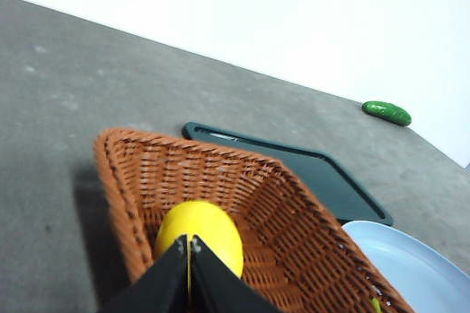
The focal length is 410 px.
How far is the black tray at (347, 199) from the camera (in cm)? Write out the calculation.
True size ~ 24.4 cm
Opposite edges: (229, 131), (392, 221)
Size in pixels = sqrt((392 - 229)**2 + (221 - 131)**2) = 186 px
Distance = focal length * true size / size in pixels = 410 * 24.4 / 186 = 53.8 cm
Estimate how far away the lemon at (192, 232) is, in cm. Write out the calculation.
True size ~ 5.4 cm
Opposite edges: (160, 225), (241, 243)
Size in pixels = sqrt((241 - 160)**2 + (243 - 225)**2) = 83 px
Distance = focal length * true size / size in pixels = 410 * 5.4 / 83 = 26.7 cm
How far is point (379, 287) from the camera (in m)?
0.291
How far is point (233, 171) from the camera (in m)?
0.372
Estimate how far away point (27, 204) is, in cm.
30.1
